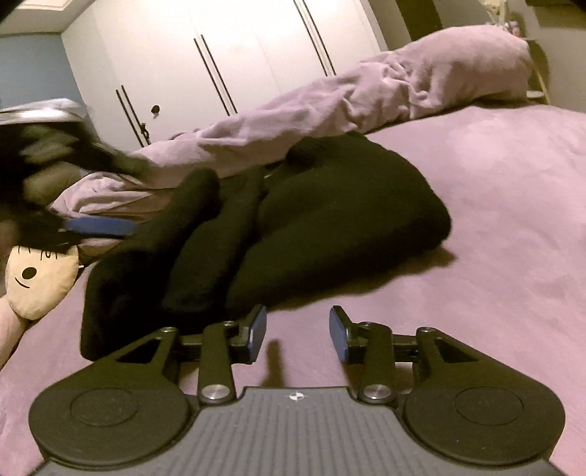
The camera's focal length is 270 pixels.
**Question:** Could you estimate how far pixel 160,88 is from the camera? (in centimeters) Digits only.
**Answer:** 174.8

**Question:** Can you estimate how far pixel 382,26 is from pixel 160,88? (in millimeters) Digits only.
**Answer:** 2569

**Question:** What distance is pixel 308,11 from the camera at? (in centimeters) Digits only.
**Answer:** 152.6

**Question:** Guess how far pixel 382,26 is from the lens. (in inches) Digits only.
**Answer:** 92.0

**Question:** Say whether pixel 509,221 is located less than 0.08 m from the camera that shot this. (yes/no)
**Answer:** no

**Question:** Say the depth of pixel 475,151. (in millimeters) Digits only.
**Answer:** 268

